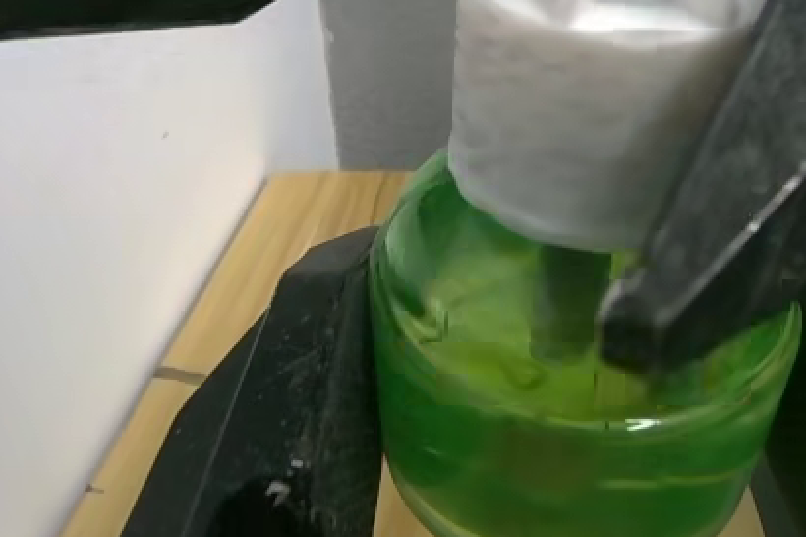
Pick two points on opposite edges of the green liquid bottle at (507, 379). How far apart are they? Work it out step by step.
Actual span: about 3.8 cm
Opposite edges: (371, 322), (748, 481)
Apparent span = sqrt((748 - 371)^2 + (481 - 322)^2) = 409 px
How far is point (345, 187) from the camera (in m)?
0.573
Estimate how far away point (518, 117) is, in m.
0.056
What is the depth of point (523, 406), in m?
0.063
